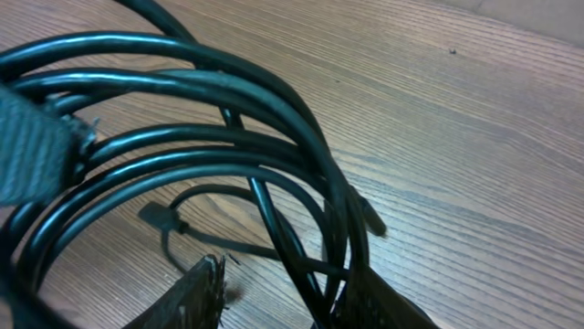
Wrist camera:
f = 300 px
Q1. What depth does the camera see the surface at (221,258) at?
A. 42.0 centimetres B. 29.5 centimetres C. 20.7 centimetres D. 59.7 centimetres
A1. B

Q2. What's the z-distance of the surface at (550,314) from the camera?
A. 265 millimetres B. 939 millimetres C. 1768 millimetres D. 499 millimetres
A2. A

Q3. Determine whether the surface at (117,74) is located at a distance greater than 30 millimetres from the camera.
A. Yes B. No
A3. A

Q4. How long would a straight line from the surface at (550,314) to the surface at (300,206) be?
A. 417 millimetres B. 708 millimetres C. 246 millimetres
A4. C

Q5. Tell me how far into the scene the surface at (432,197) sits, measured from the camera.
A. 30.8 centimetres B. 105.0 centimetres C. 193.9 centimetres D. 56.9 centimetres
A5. A

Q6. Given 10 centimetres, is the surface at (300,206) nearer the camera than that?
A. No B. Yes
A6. A

